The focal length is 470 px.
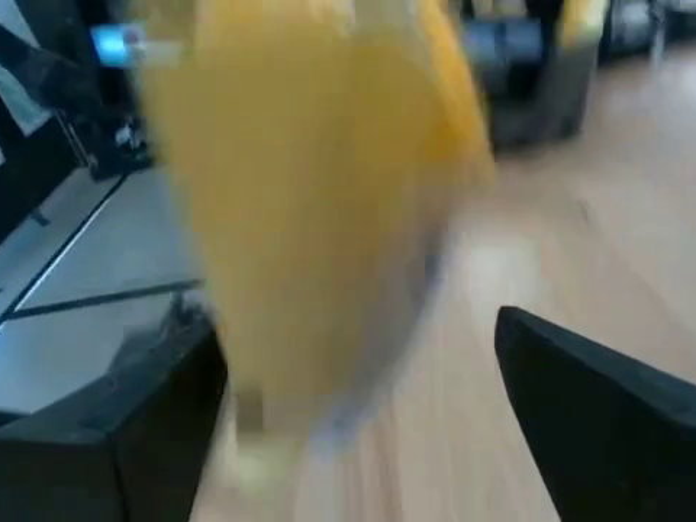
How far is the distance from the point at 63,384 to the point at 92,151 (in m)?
1.188

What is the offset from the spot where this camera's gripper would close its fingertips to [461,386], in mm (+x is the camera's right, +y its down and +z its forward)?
(54, 43, 124)

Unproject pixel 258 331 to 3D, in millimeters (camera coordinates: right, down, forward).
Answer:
(-15, 12, 77)

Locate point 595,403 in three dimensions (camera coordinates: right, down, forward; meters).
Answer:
(0.038, 0.022, 0.076)

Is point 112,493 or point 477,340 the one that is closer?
point 112,493

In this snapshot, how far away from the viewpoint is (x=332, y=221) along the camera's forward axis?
2.70 inches

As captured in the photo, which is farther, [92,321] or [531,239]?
[92,321]

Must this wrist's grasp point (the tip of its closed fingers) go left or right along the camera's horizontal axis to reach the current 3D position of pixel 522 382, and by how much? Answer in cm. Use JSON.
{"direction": "right", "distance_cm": 3.3}

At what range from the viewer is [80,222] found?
2575 mm

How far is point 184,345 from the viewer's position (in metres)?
0.086

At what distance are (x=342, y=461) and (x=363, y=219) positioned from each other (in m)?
0.174

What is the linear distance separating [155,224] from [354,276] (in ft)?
8.122

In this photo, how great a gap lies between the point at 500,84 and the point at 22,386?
1.761m

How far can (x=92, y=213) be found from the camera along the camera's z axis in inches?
104.94

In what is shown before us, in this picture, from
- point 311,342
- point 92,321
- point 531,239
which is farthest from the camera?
point 92,321

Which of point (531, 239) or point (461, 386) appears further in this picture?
point (531, 239)

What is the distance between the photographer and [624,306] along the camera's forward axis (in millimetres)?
253

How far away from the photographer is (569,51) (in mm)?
380

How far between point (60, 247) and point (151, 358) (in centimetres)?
274.3

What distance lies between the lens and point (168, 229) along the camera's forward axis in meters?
2.235

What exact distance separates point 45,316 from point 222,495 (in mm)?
2021

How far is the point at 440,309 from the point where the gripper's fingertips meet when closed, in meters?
0.179

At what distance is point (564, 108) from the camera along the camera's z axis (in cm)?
40.6

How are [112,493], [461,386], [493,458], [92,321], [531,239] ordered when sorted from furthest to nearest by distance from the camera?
[92,321]
[531,239]
[461,386]
[493,458]
[112,493]

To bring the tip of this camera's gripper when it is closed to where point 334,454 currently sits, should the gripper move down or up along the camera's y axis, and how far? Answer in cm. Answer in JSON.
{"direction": "down", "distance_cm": 7.1}

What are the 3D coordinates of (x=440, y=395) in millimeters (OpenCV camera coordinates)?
(44, 65, 232)

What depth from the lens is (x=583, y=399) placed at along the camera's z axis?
7.9 centimetres
